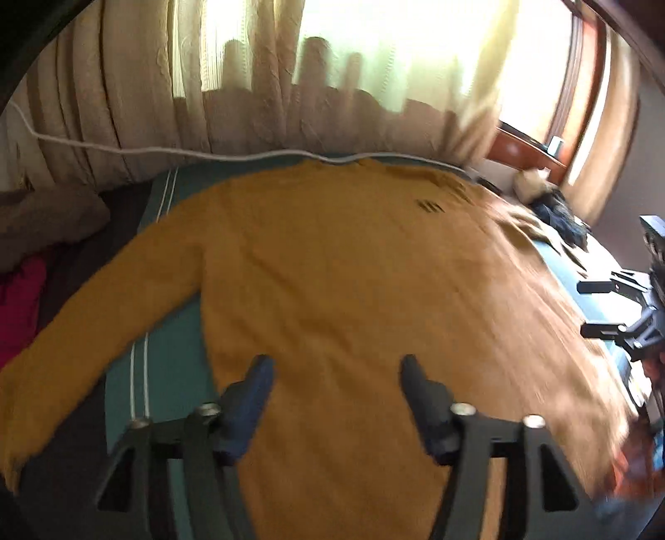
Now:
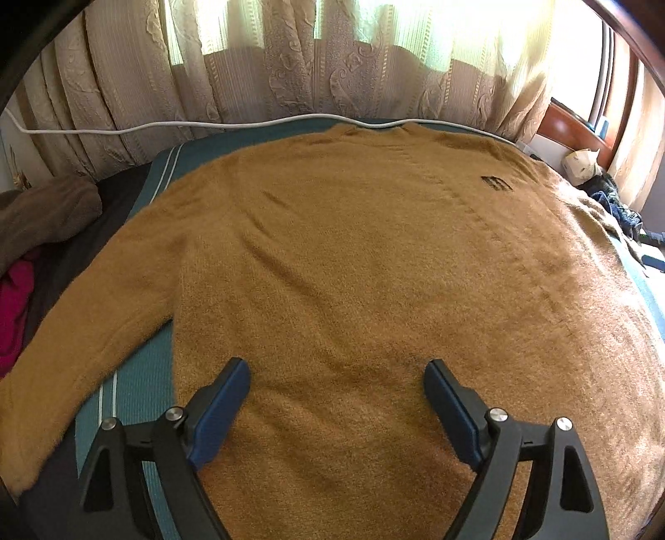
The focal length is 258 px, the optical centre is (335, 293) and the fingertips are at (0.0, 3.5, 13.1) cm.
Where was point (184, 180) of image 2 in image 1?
[188, 201]
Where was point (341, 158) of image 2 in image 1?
[311, 188]
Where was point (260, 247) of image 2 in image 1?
[257, 258]
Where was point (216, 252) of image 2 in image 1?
[225, 263]
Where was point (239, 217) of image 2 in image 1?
[240, 235]
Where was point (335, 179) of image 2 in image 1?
[308, 205]
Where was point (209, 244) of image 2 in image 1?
[217, 256]
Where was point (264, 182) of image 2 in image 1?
[252, 208]
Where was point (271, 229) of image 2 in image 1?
[263, 245]
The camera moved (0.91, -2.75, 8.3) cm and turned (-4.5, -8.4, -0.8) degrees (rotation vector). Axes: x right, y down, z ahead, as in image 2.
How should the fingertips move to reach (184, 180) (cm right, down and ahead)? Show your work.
In image 1: (188, 201)
Lens distortion: large, but it mostly cancels out here
Without the rotation = (188, 201) rotated by (4.5, 8.4, 0.8) degrees = (232, 183)
Shift in x = 232 - 184 = 48 px
Pixels from centre = 232 - 335 = -103 px
Depth = (focal length · move right - pixels from centre · move ahead) / shift = (258 · 0.91 - (-103) · 8.3) / 48 = (234.78 - (-854.9)) / 48 = 1089.68 / 48 = 22.7 cm
Right of the camera ≈ -16.6 cm
Down from the camera ≈ -12.3 cm
From the fingertips = (right, down, depth) - fingertips = (-16.6, -12.3, 22.7) - (0.0, 3.5, 13.1) = (-16.6, -15.8, 9.6) cm
Between the fingers? no
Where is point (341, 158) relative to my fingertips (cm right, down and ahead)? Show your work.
In image 1: (311, 188)
Lens distortion: too large to triangulate
Depth by eye ≈ 24.8 cm
Right of the camera ≈ 0.7 cm
Down from the camera ≈ -14.3 cm
From the fingertips = (right, down, depth) - fingertips = (0.7, -14.3, 24.8) - (0.0, 3.5, 13.1) = (0.7, -17.8, 11.7) cm
Between the fingers? no
